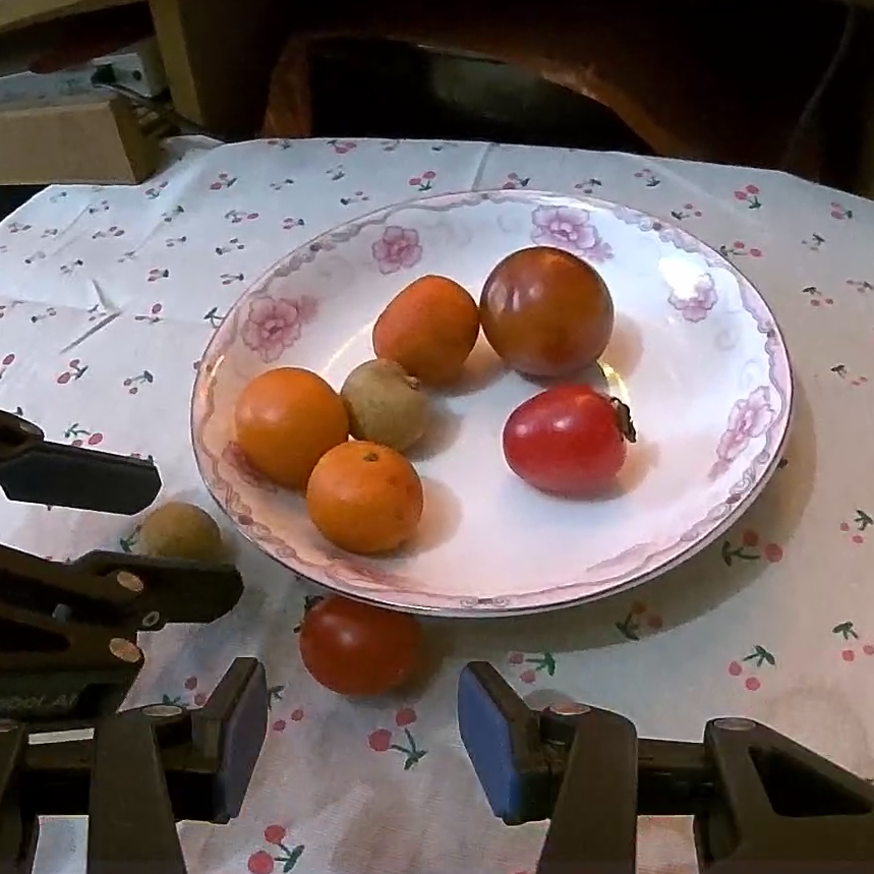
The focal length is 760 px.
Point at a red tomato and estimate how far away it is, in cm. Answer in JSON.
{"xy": [362, 643], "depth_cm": 17.9}
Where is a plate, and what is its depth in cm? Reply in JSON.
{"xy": [749, 347], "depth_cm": 20.9}
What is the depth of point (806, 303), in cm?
25.6
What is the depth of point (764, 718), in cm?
16.7
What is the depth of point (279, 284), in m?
0.265
